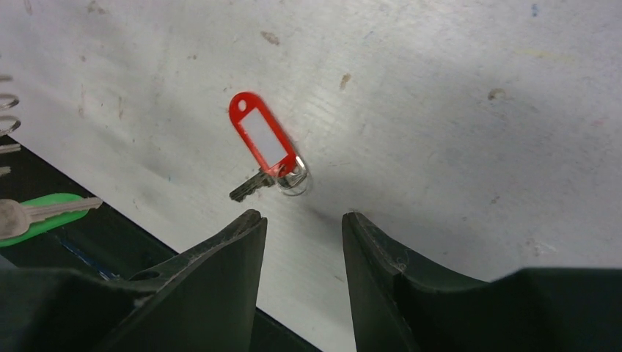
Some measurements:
If the robot picked up the silver key near [20, 215], would it need to carry it left or right to reach the red-tagged key near [255, 124]? right
Moving the silver key near [20, 215] toward the red-tagged key near [255, 124]: up or down, as seen in the picture? up
